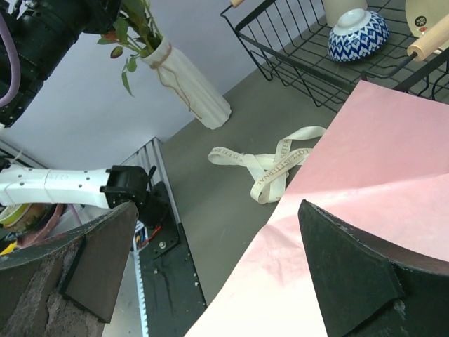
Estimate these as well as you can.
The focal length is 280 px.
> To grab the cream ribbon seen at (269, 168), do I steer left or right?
right
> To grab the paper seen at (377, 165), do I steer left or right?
right
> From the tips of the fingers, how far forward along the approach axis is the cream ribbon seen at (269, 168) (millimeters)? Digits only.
259
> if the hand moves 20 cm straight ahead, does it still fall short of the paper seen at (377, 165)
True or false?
false
